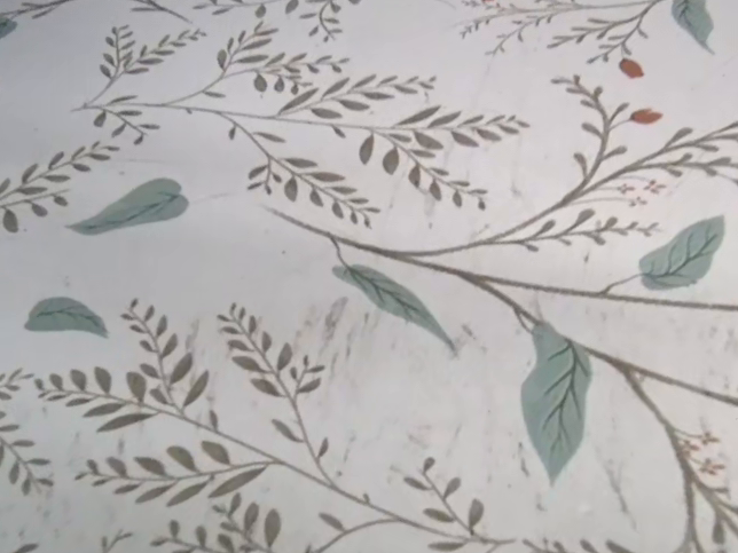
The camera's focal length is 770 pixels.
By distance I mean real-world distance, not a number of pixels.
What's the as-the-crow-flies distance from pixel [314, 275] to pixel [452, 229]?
Roughly 38 millimetres.
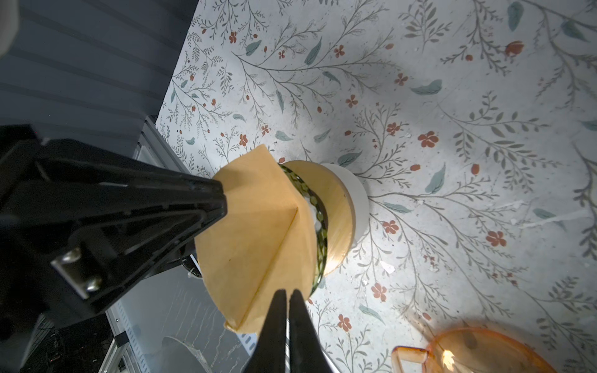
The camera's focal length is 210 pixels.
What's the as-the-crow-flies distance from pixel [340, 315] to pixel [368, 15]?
Roughly 347 millimetres.
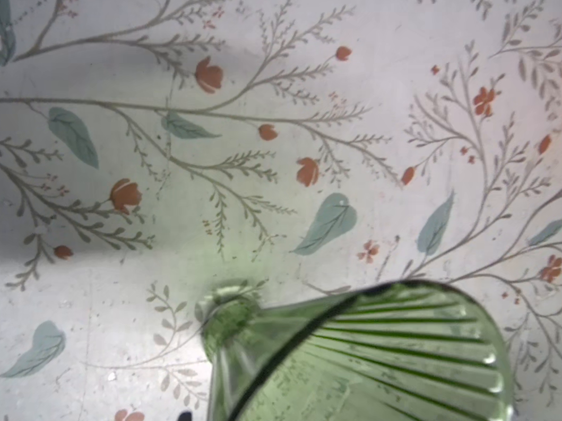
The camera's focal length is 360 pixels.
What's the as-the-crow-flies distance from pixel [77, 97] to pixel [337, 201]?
Roughly 115 millimetres.
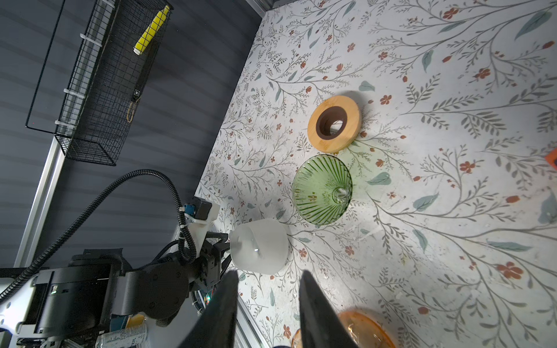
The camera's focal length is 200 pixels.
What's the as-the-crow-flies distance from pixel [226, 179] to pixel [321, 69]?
Roughly 382 millimetres.
